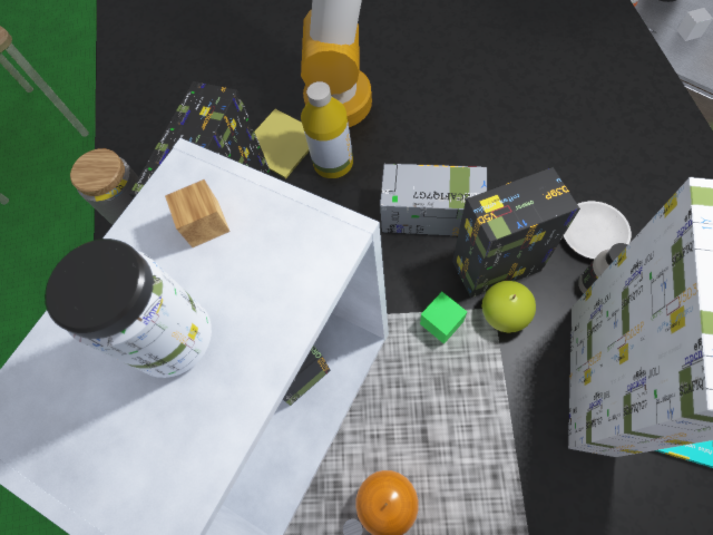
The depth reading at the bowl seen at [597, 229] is 71 centimeters.
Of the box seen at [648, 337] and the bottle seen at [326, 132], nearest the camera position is the box.
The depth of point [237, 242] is 40 centimeters.
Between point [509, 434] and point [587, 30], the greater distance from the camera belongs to point [587, 30].
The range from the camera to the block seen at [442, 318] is 64 centimeters.
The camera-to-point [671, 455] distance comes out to 59 centimeters.
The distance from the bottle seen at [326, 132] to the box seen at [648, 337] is 46 centimeters.
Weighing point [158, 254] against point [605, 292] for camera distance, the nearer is point [158, 254].
